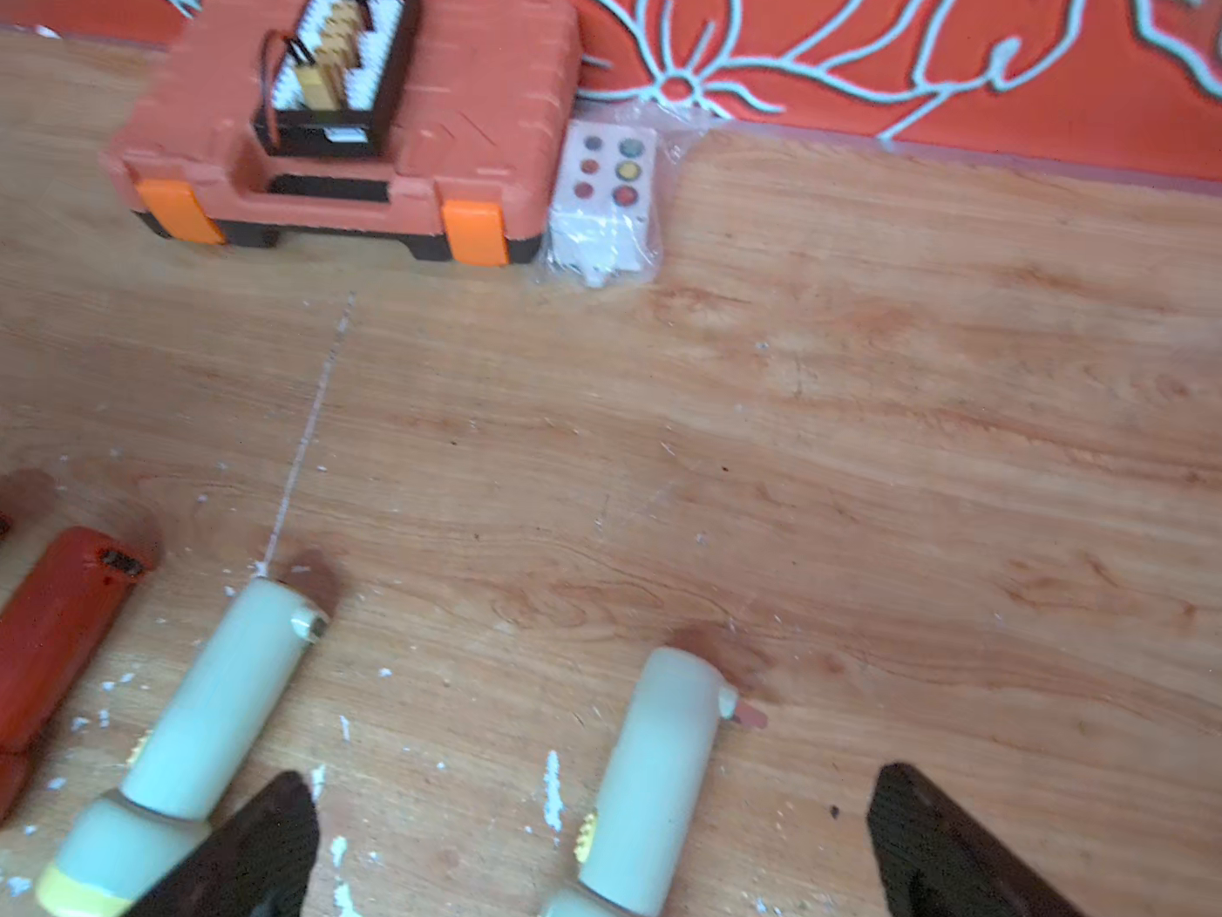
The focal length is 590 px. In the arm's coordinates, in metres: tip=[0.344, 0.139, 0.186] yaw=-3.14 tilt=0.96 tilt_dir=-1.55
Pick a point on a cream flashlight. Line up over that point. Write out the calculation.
Cream flashlight: pixel (645, 808)
Going straight down, the gripper lands at: (605, 803)
Error right in the picture ≈ 0.015 m
Error up in the picture ≈ -0.001 m
Picture right, in the arm's axes = (cos(yaw), sin(yaw)) = (cos(-3.14), sin(-3.14)) = (-1.000, -0.002)
Picture up, in the arm's axes = (-sin(yaw), cos(yaw)) = (0.002, -1.000)
Move = error right × picture right + error up × picture up = 0.015 × (-1.000, -0.002) + (-0.001) × (0.002, -1.000) = (-0.015, 0.001) m
Goal = tip + move = (0.344, 0.139) + (-0.015, 0.001) = (0.329, 0.140) m
Distance to move = √((-0.015)² + 0.001²) = 0.015 m
Already lined up (within 0.02 m)? 0.015 < 0.02, so yes
